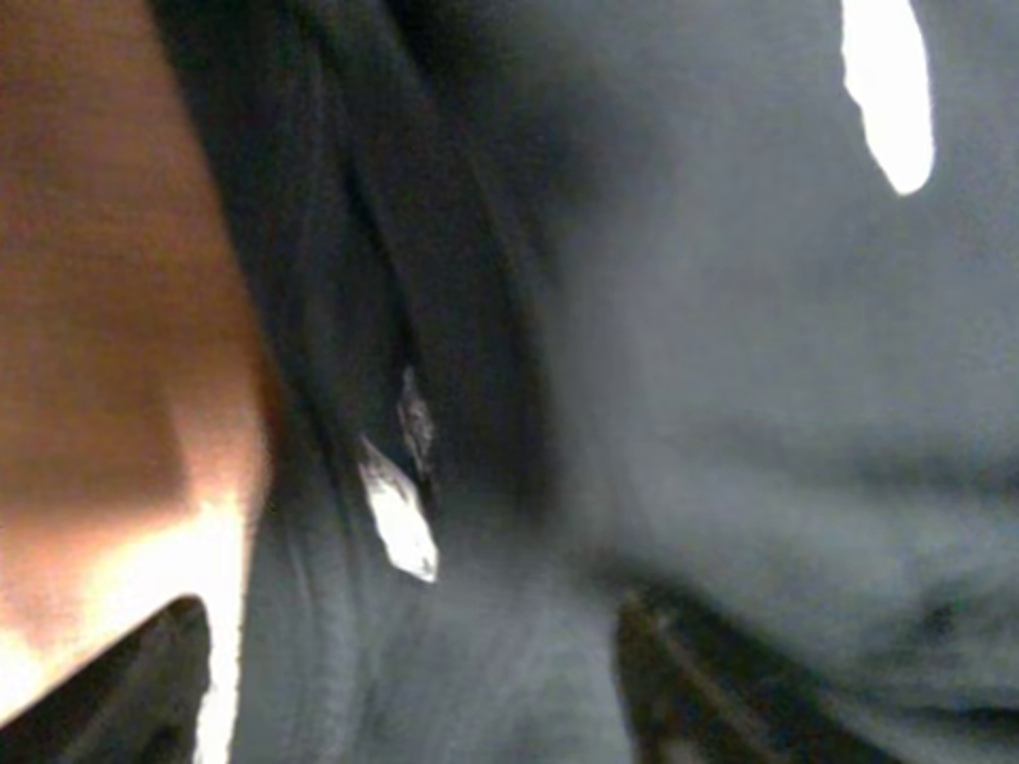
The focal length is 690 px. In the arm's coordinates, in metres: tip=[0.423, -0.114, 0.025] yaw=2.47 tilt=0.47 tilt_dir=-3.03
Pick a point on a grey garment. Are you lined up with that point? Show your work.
Grey garment: pixel (820, 330)
Spot straight below the gripper: (348, 540)
Error right in the image ≈ 0.115 m
Error up in the image ≈ 0.037 m
Image right, in the arm's axes = (cos(yaw), sin(yaw)) = (cos(2.47), sin(2.47)) = (-0.783, 0.622)
Image up, in the arm's axes = (-sin(yaw), cos(yaw)) = (-0.622, -0.783)
Move = error right × image right + error up × image up = 0.115 × (-0.783, 0.622) + 0.037 × (-0.622, -0.783) = (-0.113, 0.043) m
Goal = tip + move = (0.423, -0.114) + (-0.113, 0.043) = (0.310, -0.071) m
Length of the move = √((-0.113)² + 0.043²) = 0.121 m
Lined up (within 0.02 m)? 0.121 ≥ 0.02, so no
